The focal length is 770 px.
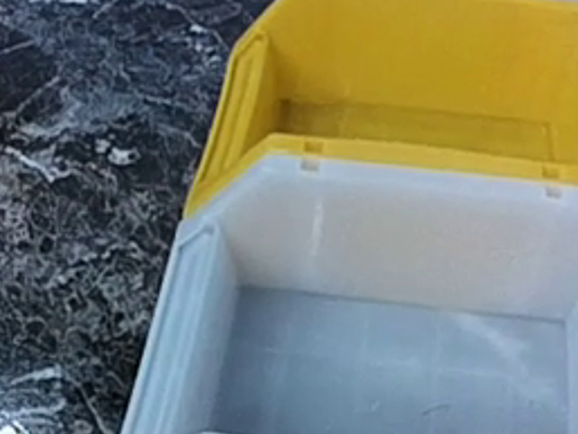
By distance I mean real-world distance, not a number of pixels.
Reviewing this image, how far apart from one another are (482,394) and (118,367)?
15.3cm

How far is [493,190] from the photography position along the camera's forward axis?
27.0 centimetres

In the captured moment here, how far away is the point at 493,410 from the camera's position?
0.30m

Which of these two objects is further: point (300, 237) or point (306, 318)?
point (306, 318)

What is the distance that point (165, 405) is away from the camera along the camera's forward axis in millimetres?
257

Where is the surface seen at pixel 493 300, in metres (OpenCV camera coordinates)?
(0.086, 0.034, 0.315)

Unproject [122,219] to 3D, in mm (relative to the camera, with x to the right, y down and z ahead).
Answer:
(-80, 1, 368)

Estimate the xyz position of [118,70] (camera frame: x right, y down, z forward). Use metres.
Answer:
(-0.099, -0.086, 0.439)

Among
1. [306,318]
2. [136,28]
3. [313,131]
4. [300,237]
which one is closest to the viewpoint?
[300,237]

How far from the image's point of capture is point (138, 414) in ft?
0.87

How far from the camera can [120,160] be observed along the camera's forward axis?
1.288 feet

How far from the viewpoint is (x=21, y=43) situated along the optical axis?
0.46 metres

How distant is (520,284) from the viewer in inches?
11.96

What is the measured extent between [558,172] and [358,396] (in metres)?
0.12

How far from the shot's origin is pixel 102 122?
16.19 inches

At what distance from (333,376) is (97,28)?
0.920 feet

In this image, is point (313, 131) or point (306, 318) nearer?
point (306, 318)

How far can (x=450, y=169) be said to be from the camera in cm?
27.4

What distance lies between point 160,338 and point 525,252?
0.14 metres

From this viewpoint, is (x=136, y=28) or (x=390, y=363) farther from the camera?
(x=136, y=28)

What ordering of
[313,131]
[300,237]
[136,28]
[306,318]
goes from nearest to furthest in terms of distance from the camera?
[300,237] < [306,318] < [313,131] < [136,28]

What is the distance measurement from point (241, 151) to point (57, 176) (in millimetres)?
115

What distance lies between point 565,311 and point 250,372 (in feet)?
0.45
